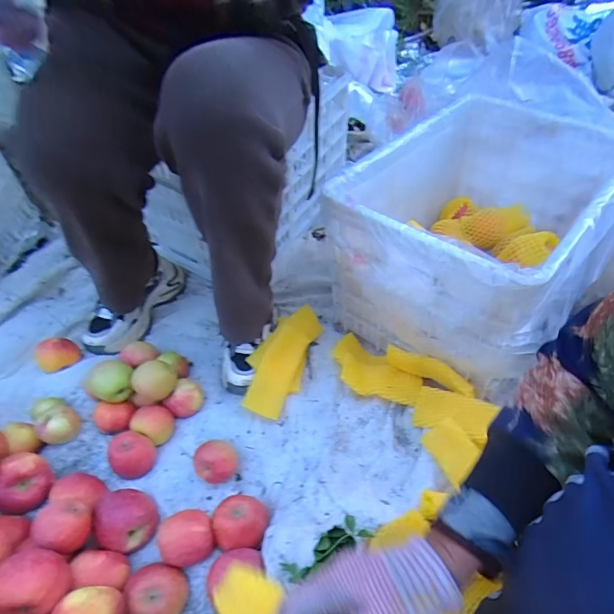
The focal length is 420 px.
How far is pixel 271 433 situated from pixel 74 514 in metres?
0.291

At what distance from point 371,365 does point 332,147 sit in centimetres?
65.2

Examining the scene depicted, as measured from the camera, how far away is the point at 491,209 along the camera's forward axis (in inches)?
39.09

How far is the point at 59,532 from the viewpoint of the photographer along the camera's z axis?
0.506m

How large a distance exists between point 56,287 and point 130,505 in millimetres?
562

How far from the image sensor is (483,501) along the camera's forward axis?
0.991ft

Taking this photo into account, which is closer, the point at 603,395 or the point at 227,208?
the point at 603,395

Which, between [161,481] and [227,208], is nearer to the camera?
[227,208]

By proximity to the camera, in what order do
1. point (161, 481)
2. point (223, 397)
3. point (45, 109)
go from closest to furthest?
point (45, 109) < point (161, 481) < point (223, 397)

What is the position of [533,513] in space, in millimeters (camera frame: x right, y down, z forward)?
(182, 167, 306)

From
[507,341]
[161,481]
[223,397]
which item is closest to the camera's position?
[507,341]

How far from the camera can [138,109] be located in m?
0.600

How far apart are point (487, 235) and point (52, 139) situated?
32.95 inches

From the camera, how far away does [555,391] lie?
31.9 centimetres

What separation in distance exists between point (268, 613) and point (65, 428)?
0.480 meters

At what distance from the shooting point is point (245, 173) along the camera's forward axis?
49.1 centimetres

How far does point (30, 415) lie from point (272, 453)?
0.400 m

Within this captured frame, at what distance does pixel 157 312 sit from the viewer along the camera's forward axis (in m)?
0.922

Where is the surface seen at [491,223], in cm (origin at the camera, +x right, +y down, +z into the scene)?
(43.6, -19.0, 98.3)

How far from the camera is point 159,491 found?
620mm

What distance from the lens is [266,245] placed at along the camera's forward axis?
629 millimetres

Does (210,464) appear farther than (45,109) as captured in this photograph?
Yes

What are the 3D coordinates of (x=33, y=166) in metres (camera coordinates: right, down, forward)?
(-0.289, -0.145, 0.502)
